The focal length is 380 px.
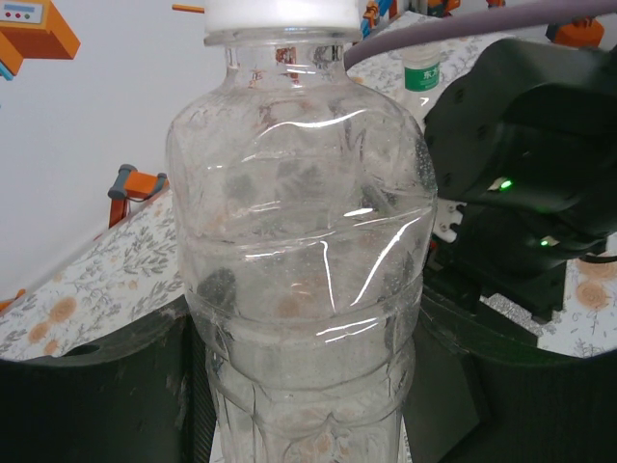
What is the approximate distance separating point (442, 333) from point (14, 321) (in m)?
0.66

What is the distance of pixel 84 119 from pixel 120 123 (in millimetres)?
51

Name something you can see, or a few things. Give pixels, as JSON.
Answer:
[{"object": "clear bottle", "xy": [304, 280]}]

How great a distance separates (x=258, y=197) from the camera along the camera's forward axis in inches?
2.64

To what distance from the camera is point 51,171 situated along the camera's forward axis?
546 millimetres

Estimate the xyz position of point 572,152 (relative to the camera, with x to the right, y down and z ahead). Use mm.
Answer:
(112, -33, 156)

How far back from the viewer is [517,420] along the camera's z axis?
56mm

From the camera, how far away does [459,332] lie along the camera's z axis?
8.5cm

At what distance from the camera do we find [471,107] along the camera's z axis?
0.16 m

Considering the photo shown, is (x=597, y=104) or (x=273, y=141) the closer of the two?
(x=273, y=141)

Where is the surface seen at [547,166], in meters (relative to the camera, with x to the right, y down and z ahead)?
(0.102, -0.028, 0.158)

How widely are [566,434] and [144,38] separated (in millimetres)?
639

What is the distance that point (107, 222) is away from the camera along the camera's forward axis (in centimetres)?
64.6

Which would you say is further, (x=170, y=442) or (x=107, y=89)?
(x=107, y=89)

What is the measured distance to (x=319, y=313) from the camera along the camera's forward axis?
0.226 feet

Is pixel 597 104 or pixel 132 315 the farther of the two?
pixel 132 315

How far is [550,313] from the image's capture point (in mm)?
245

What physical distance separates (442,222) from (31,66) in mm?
528
